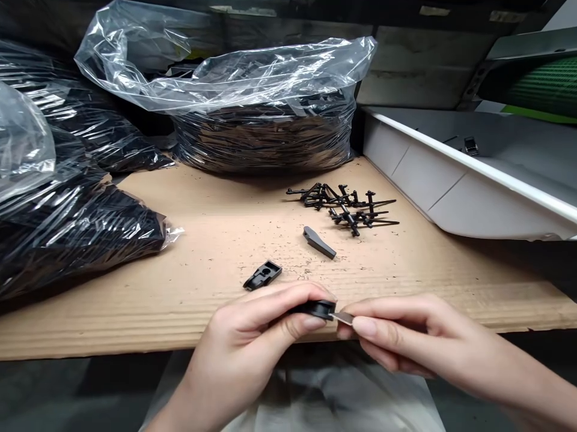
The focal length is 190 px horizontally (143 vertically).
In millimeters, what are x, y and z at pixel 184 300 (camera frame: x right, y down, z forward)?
(-94, 101, 174)

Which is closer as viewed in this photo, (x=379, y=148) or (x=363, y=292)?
(x=363, y=292)

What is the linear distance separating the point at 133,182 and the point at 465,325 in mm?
456

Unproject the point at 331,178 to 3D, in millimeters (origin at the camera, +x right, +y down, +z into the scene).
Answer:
(82, -94, 362)

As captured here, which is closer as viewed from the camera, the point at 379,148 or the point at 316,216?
the point at 316,216

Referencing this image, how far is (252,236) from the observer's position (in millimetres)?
239

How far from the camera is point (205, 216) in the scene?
0.864 feet

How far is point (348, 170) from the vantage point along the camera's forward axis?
0.395 m

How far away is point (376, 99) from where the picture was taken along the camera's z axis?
0.429 metres

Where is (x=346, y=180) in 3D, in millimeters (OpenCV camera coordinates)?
(109, -90, 359)

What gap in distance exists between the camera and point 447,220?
239 millimetres

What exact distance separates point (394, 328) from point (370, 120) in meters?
0.479

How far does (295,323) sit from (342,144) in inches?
13.05

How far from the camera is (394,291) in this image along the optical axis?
7.45 inches

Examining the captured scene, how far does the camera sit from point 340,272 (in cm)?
20.2

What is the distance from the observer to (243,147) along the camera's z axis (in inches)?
9.86

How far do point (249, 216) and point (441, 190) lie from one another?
258mm

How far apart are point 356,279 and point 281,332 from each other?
0.358ft

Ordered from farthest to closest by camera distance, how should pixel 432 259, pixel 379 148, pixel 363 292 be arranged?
pixel 379 148 > pixel 432 259 > pixel 363 292

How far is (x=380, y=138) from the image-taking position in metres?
0.377

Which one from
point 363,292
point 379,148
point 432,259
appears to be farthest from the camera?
point 379,148

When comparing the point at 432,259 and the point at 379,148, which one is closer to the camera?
the point at 432,259

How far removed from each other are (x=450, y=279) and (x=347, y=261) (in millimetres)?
109
